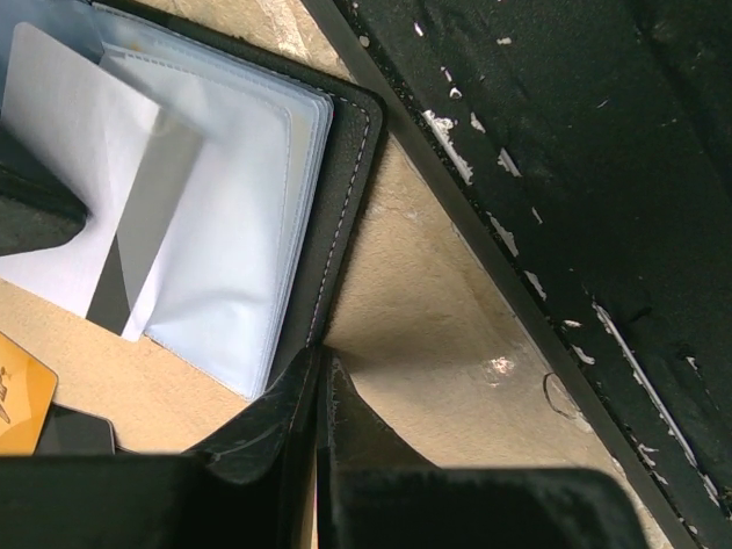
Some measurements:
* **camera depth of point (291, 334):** 14.1 cm
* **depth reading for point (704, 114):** 8.7 cm
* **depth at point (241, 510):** 4.4 cm
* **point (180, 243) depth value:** 13.5 cm
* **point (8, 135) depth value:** 12.6 cm
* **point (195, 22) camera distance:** 11.4 cm
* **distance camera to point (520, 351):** 12.6 cm
